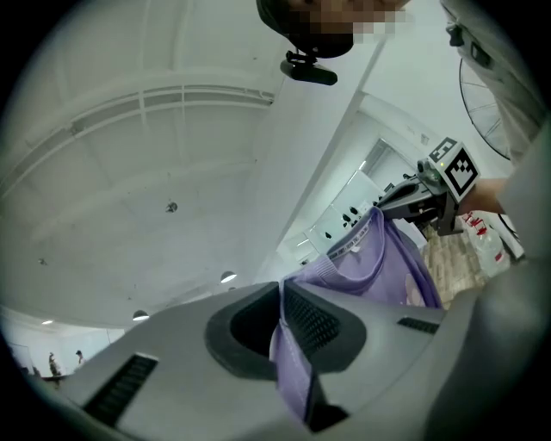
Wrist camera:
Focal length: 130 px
estimated depth of pixel (324, 232) = 4.29 meters
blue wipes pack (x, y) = not in the image
nearer the camera, pixel (203, 186) or pixel (296, 266) = pixel (203, 186)
